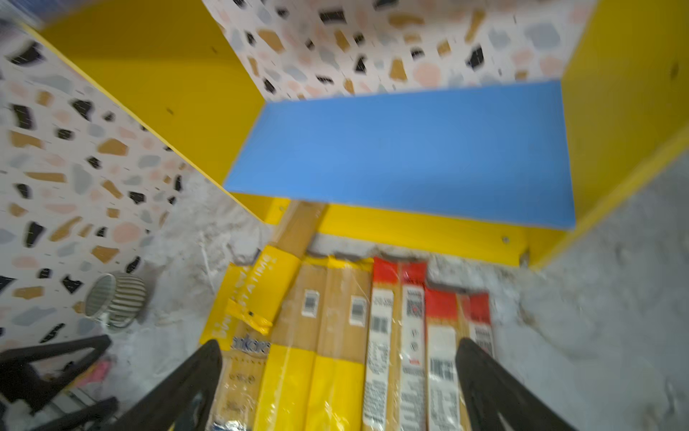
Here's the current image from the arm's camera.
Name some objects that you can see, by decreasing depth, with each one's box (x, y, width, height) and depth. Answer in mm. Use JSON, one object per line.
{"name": "pink object", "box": [413, 62, 28, 26], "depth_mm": 363}
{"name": "yellow shelf", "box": [37, 0, 652, 268], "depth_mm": 189}

